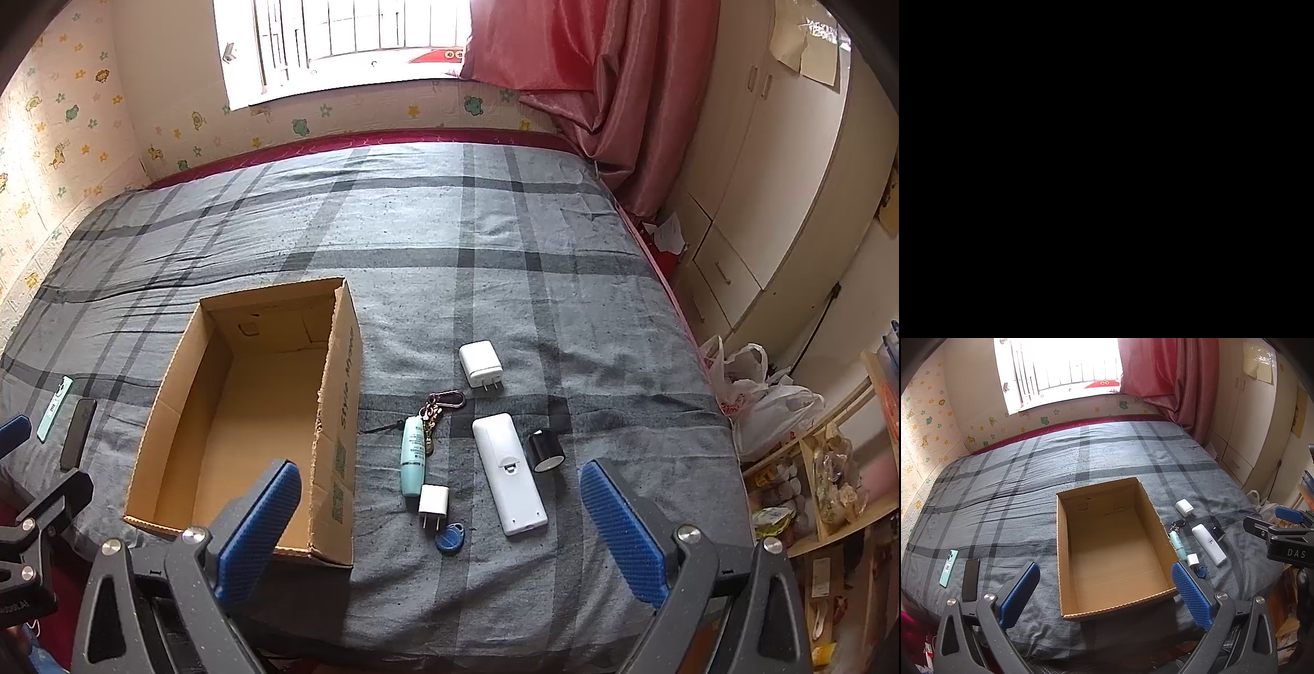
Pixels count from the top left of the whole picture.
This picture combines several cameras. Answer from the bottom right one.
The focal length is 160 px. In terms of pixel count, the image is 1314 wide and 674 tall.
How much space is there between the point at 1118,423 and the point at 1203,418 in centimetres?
88.5

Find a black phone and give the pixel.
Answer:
(971, 579)

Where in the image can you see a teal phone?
(948, 568)

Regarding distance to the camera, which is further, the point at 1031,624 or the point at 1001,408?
the point at 1001,408

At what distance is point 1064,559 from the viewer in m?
0.303

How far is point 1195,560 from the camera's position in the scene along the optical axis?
34.0 centimetres

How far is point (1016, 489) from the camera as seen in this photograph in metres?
0.617

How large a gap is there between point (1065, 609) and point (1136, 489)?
13.19 inches

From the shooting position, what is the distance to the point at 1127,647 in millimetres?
248

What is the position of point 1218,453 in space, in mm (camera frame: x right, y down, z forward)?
(1096, -611, 1151)

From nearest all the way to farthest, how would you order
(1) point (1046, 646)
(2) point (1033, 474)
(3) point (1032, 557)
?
1. (1) point (1046, 646)
2. (3) point (1032, 557)
3. (2) point (1033, 474)

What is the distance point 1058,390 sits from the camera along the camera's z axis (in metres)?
1.370

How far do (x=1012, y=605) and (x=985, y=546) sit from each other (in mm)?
514

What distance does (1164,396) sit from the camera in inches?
39.69

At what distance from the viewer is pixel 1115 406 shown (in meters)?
1.137

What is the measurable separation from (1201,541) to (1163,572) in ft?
0.484

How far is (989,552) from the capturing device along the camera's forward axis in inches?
16.46

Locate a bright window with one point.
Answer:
[1061, 372]

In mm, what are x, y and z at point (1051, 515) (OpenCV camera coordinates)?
(-175, -3, 501)

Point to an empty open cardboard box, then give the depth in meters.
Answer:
(1066, 545), 0.332 meters

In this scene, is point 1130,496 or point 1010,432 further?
point 1010,432
